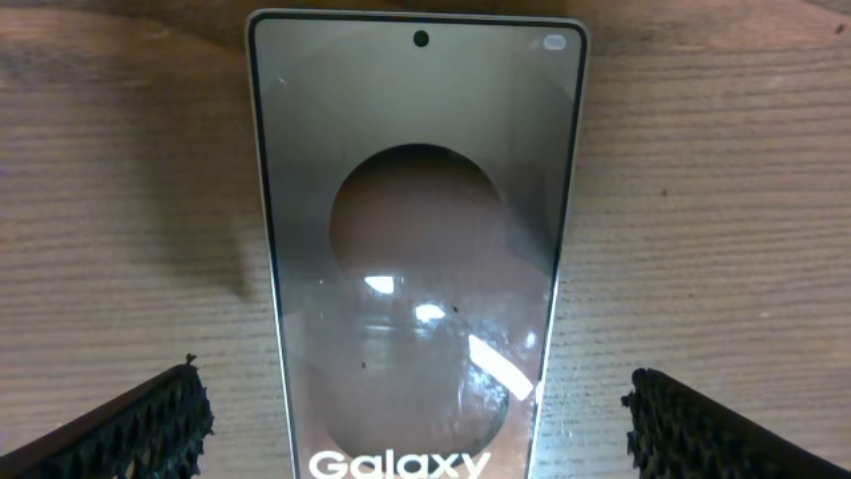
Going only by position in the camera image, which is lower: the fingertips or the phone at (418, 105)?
The fingertips are lower in the camera image.
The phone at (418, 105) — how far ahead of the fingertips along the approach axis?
The remaining forward travel before the fingers are even with the phone at (418, 105) is 1.3 in.
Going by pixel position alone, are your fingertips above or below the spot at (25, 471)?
In the image, the fingertips are above the spot at (25, 471).
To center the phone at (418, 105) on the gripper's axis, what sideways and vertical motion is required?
Aligning the claw with the phone at (418, 105) in gripper coordinates takes 0.1 in left and 2.2 in up.
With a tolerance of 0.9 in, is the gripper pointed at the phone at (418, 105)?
No.
